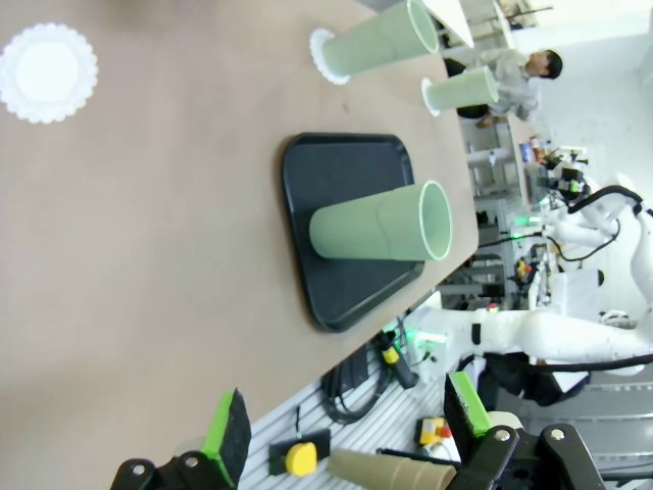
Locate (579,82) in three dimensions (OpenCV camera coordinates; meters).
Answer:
(3.180, -2.117, 3.562)

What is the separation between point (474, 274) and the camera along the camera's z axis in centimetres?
260.8

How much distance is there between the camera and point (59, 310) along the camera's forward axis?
23.6cm

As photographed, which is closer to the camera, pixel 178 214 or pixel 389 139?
pixel 178 214

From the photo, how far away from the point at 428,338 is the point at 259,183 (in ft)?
2.234

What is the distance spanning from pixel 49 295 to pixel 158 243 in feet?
0.366

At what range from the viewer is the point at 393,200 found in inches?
15.08

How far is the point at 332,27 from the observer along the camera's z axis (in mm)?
536

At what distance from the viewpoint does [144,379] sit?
11.32 inches

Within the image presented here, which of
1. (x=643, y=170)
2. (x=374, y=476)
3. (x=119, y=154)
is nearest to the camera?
(x=119, y=154)

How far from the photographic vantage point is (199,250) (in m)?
0.345

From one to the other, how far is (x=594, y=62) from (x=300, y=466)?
15.289 feet

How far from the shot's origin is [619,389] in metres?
2.914

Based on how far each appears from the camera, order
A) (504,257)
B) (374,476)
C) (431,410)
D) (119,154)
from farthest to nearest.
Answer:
(504,257) > (431,410) > (374,476) > (119,154)

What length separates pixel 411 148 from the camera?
0.717 m

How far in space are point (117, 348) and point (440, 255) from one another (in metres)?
0.334

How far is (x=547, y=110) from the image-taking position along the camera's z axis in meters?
3.936

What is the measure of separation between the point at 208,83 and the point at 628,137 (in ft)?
16.536

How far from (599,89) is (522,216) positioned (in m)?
2.905

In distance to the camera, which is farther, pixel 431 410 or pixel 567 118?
pixel 567 118

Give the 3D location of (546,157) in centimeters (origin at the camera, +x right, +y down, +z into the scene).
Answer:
(141.0, -59.4, 204.8)

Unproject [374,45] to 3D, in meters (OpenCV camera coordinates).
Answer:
(0.066, -0.280, 0.453)

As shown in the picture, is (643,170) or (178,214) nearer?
(178,214)
